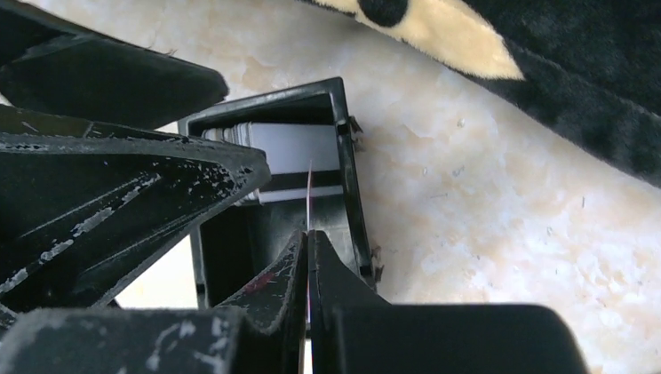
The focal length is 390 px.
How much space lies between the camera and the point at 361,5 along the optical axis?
0.748 ft

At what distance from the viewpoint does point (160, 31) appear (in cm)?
35.9

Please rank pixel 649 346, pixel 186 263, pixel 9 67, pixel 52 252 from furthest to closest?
pixel 186 263 → pixel 649 346 → pixel 9 67 → pixel 52 252

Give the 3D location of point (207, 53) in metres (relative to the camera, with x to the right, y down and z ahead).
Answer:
(-0.114, -0.123, 0.349)

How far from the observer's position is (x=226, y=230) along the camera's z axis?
0.966ft

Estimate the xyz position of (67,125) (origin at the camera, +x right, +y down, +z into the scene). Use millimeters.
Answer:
(-66, -15, 93)

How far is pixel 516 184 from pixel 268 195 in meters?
0.187

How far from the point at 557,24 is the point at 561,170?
14.7 centimetres

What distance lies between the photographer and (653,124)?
0.177 metres

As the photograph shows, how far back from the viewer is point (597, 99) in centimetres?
18.5

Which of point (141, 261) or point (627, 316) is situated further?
point (627, 316)

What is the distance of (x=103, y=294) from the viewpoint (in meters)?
0.113

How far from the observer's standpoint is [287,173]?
272mm

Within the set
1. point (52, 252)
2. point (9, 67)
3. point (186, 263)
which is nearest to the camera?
point (52, 252)

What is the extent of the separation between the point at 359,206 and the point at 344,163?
0.028 m

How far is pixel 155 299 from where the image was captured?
35.2cm

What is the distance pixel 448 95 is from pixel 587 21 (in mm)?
141

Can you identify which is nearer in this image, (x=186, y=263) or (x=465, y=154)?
(x=465, y=154)

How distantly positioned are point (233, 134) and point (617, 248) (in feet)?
0.946

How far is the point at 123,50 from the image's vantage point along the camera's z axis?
147mm

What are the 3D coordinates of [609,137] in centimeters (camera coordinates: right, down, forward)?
(13.9, -2.5, 19.2)

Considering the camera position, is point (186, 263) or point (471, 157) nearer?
point (471, 157)

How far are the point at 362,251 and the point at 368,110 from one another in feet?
0.429
